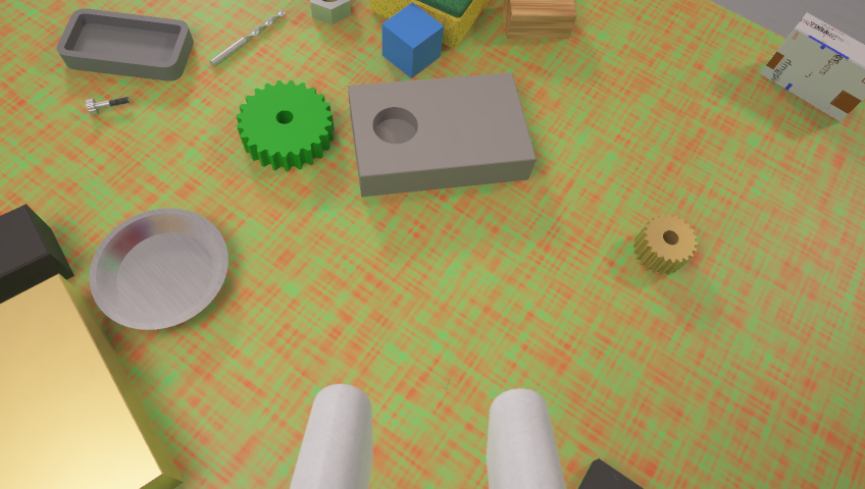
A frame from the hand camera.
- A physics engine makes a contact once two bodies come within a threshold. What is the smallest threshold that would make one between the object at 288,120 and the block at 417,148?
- 0.011 meters
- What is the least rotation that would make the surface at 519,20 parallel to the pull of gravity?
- 1°
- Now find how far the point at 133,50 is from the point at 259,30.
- 0.078 meters
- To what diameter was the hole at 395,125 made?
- 0.026 meters
